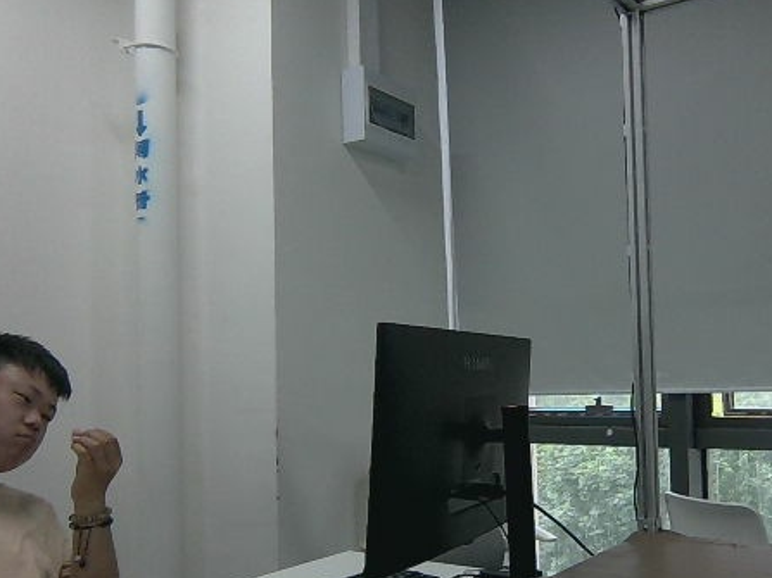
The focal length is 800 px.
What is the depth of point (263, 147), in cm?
230.7
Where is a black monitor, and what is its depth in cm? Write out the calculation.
Position in the image: (449, 478)
Edge pixels: (451, 548), (462, 332)
Size in the image = √((462 − 451)² + (548 − 332)²) = 216 px
Real size ≈ 31.1 cm
Depth = focal length × real size / size in the image = 800 × 31.1 / 216 = 115.2 cm
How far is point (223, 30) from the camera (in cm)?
237.8
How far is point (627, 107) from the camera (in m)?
1.385
